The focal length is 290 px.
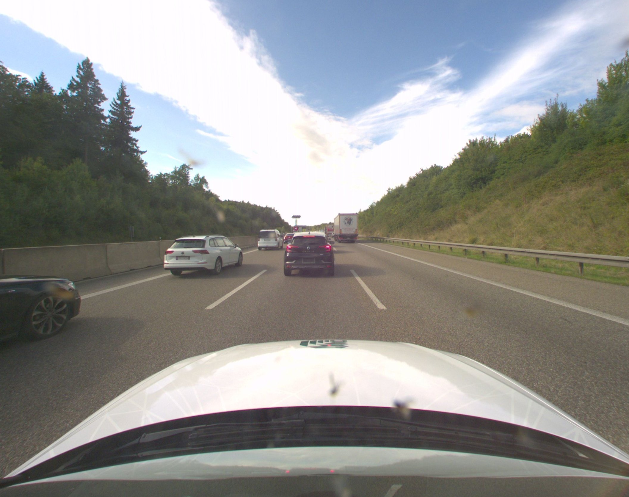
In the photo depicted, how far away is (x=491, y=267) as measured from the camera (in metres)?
11.7

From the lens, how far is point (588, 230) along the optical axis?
14.2 metres

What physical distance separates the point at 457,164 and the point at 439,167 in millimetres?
10871

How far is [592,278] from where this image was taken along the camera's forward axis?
8.84 meters

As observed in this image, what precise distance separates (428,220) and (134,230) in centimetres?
4345

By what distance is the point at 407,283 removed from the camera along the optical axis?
27.9 ft

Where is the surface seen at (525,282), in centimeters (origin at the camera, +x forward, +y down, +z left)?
(817, 95, -601)

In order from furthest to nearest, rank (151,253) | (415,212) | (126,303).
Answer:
(415,212) > (151,253) > (126,303)

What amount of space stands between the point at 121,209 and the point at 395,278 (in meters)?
46.3

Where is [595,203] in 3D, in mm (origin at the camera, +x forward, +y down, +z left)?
(14895, -2356, -14940)

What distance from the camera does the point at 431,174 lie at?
61.4 meters

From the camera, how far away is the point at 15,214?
96.8 ft

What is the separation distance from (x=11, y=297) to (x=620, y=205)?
22.7 m

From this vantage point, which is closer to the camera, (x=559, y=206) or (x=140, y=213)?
(x=559, y=206)

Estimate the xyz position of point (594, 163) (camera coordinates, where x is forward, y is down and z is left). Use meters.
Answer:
(20.50, -6.19, -20.68)

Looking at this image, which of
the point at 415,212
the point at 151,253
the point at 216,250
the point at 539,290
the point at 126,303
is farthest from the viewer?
the point at 415,212

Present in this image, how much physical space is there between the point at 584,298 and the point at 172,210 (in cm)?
7829

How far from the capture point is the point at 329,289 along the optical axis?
25.5 feet

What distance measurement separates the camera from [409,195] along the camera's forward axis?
69.6 m

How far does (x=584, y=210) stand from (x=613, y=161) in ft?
22.1

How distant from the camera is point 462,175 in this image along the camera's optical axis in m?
43.3

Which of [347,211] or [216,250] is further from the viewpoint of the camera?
[347,211]

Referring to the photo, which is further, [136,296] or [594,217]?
[594,217]
